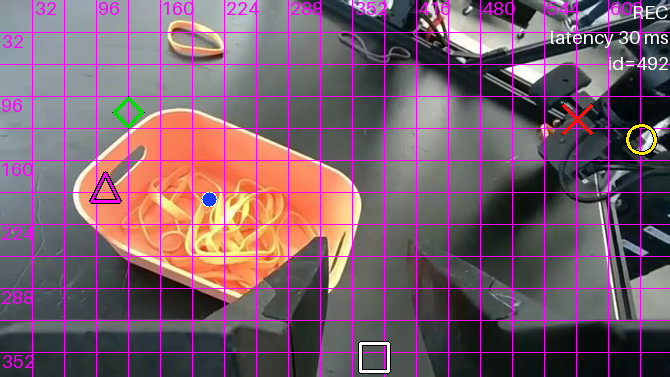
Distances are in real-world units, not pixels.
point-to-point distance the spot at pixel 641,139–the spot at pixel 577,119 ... 0.075 m
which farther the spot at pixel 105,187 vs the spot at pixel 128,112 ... The spot at pixel 128,112
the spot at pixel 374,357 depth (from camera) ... 0.225 m
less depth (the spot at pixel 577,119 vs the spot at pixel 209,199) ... The spot at pixel 209,199
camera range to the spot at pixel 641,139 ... 0.364 m
